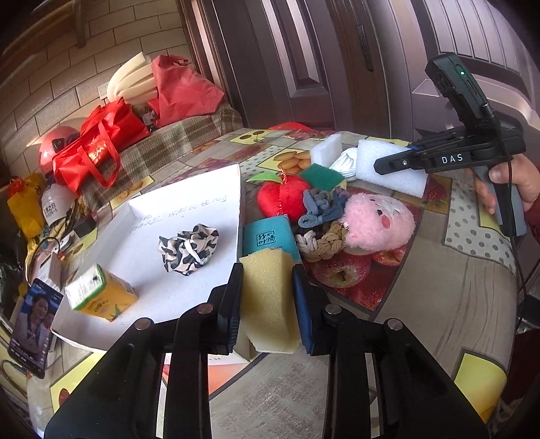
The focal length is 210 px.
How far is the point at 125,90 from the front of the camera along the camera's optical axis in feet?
1.89

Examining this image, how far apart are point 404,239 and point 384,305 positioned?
65 mm

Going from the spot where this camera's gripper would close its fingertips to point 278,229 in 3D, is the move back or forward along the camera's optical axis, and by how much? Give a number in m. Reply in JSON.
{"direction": "forward", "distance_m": 0.073}

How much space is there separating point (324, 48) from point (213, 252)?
2.585 feet

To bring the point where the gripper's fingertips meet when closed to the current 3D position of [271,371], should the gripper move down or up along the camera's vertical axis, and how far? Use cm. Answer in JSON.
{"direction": "down", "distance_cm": 7.4}

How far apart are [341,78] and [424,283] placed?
735 mm

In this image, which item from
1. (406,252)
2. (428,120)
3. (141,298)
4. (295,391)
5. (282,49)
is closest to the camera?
(295,391)

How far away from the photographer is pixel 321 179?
0.850 feet

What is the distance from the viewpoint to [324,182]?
0.25 metres

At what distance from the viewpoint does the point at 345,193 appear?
209 mm

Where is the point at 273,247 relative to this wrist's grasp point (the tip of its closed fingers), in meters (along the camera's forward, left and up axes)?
(0.054, -0.006, 0.011)

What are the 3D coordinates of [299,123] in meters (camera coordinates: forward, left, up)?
(0.882, -0.153, 0.455)

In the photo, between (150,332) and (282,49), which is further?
(282,49)

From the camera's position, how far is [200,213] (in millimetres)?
323

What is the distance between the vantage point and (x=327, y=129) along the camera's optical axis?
0.79 m

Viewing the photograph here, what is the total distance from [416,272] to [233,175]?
30.5cm

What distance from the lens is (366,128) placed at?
1.737 ft

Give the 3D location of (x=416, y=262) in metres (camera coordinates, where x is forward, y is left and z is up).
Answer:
(0.158, -0.142, -0.039)

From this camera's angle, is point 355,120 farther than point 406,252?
Yes

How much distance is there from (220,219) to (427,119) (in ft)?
2.18

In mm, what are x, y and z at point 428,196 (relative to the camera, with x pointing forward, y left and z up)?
(223, -225, 35)

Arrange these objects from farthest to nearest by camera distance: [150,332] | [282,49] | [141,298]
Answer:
[282,49] → [141,298] → [150,332]

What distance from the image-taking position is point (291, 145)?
0.49m

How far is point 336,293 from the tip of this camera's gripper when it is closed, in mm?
74

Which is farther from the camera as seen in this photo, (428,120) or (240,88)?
(240,88)

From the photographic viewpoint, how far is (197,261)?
0.20 metres

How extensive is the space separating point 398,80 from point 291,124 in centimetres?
54.4
